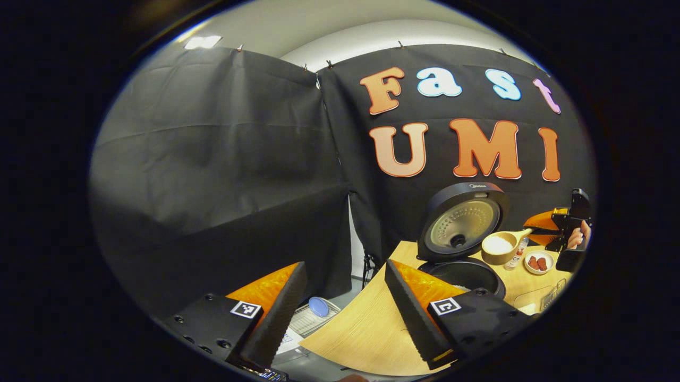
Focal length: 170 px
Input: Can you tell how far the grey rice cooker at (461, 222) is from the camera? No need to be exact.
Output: About 32cm
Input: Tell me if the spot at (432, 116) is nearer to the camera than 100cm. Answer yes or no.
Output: Yes
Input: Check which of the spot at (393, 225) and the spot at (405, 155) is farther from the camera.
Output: The spot at (393, 225)
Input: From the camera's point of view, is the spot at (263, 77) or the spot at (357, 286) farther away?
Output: The spot at (357, 286)
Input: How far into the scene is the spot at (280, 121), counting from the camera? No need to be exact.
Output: About 74cm
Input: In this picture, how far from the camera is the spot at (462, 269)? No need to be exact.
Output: About 33cm
